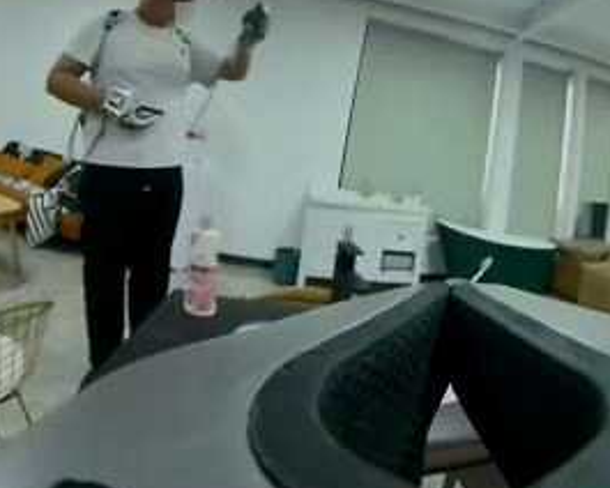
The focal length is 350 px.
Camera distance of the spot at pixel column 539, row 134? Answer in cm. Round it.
Depth: 291 centimetres.

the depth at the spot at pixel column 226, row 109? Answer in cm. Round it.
The spot at pixel column 226, row 109 sits about 303 centimetres away.

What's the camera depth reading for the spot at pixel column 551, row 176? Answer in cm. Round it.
The spot at pixel column 551, row 176 sits about 302 centimetres away.

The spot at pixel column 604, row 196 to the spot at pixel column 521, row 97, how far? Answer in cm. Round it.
Just about 162 centimetres.

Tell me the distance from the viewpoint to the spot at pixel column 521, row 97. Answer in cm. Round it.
The camera is 283 centimetres from the spot at pixel column 521, row 97.

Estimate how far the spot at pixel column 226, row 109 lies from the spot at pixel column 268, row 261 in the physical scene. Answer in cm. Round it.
It comes to 138 centimetres.

